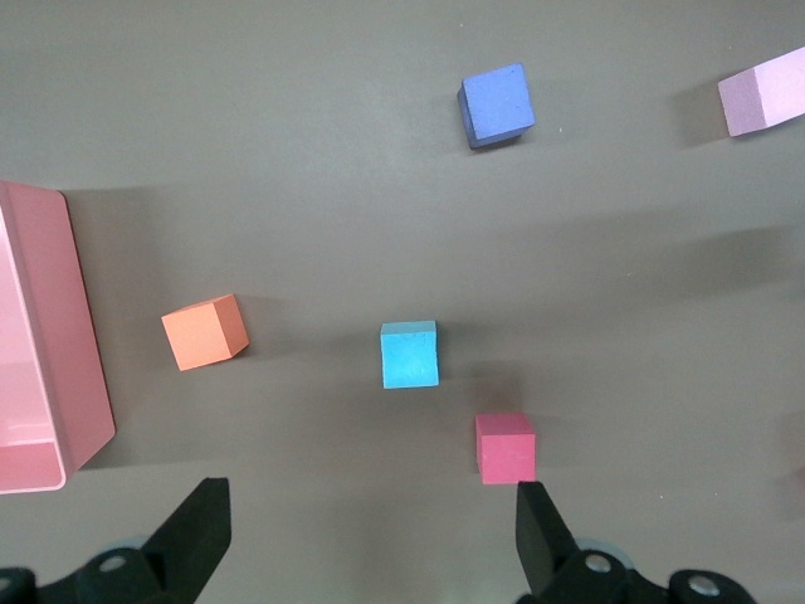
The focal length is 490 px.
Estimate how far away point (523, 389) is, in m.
0.581
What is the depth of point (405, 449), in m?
0.598
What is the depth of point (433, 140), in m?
0.531
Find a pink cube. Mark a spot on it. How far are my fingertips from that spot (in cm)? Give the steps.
Where the fingertips would meet: at (375, 491), depth: about 16.4 cm
Pink cube: at (505, 434), depth: about 52.5 cm
Ahead = object depth - fingertip depth = 52.5 - 16.4 = 36.1 cm
Right of the fingertips: about 11.7 cm
Down from the fingertips: about 7.5 cm
Straight-line distance = sqrt(ahead^2 + right^2 + down^2) = sqrt(36.1^2 + 11.7^2 + 7.5^2) = 38.7 cm
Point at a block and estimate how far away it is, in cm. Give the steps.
Position in the image: (493, 97)
Opposite edges: (487, 72), (505, 139)
Size in the image = sqrt((505 - 487)^2 + (139 - 72)^2) = 69 px
Real size: about 6.4 cm
Depth = focal length * real size / size in the image = 490 * 6.4 / 69 = 45.4 cm
